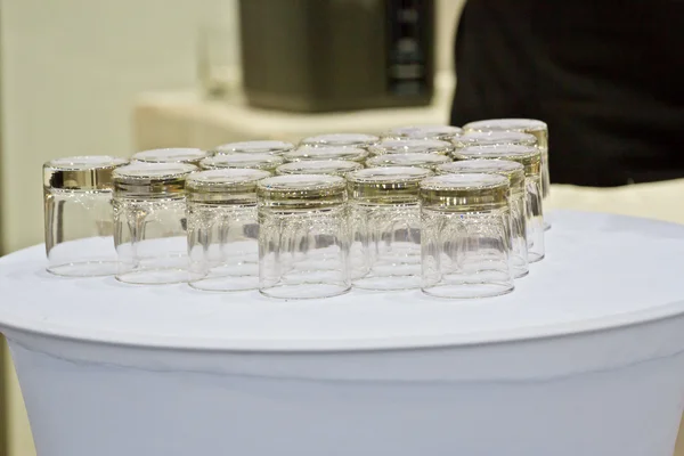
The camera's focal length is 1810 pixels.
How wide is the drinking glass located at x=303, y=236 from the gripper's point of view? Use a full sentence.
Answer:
Width-wise, the drinking glass located at x=303, y=236 comes in at 0.07 metres.
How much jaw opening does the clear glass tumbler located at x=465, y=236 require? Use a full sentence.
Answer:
In reality, the clear glass tumbler located at x=465, y=236 is 0.07 metres wide.
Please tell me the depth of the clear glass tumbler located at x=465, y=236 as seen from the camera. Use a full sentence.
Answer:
Along the camera's viewing axis, the clear glass tumbler located at x=465, y=236 is 1.42 metres out.
